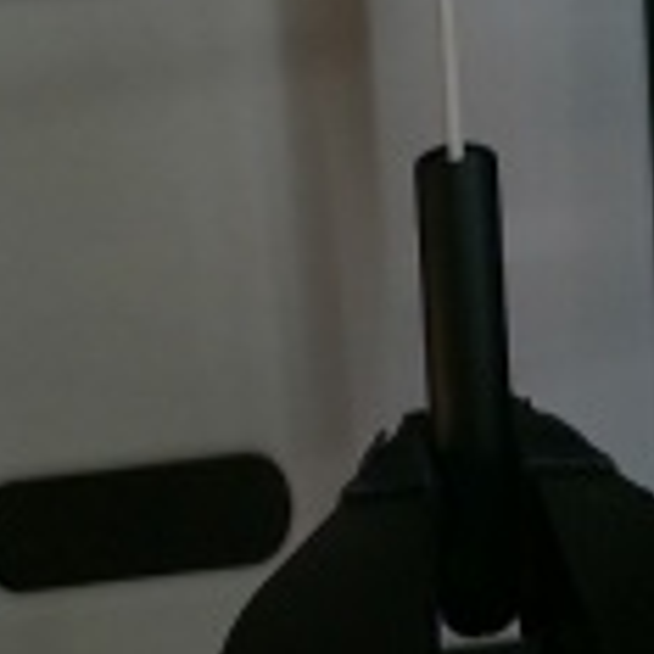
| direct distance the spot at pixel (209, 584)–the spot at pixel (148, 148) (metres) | 0.08 |
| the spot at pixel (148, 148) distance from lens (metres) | 0.22 |
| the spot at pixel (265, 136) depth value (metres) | 0.22 |
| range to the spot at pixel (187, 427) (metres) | 0.22 |
